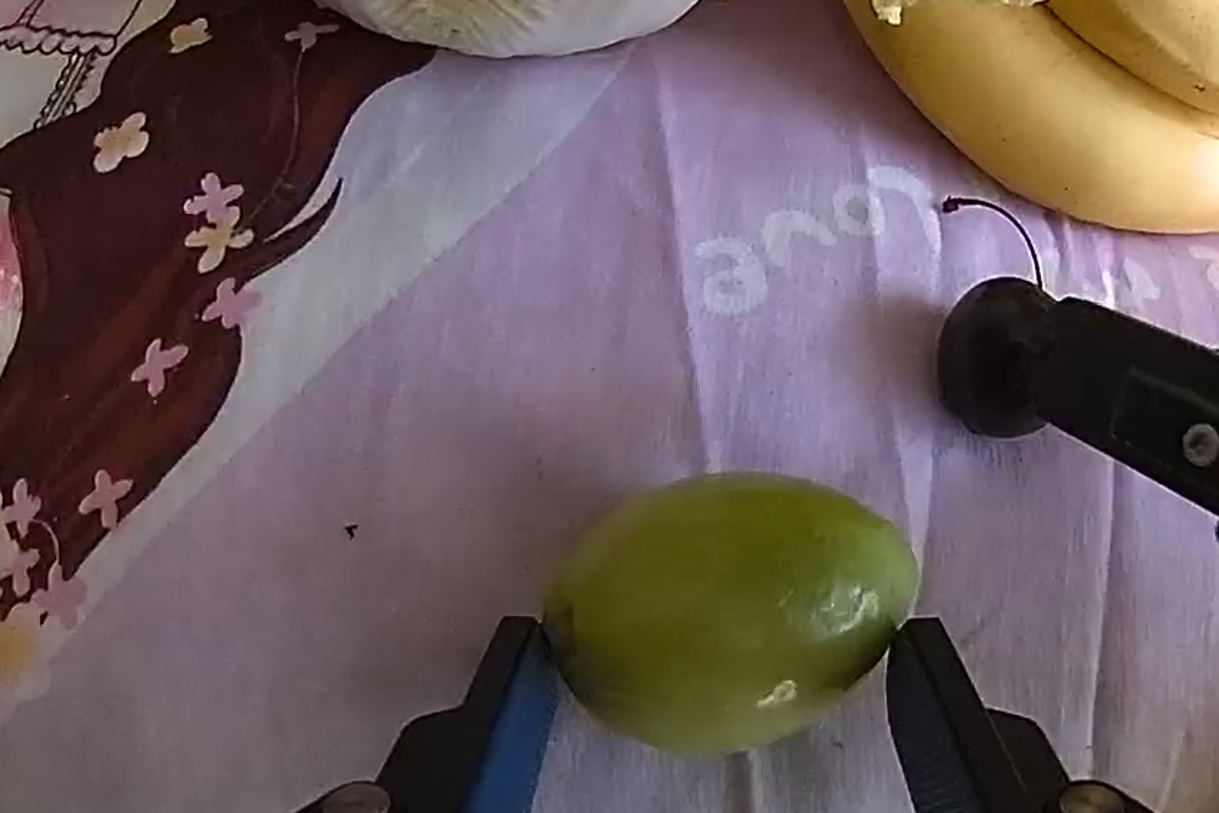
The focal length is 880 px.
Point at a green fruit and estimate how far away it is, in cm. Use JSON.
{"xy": [713, 611], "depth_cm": 10.2}
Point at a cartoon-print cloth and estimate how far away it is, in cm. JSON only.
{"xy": [103, 367], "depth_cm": 12.6}
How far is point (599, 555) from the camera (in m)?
0.11
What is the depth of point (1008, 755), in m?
0.09
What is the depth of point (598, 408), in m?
0.14
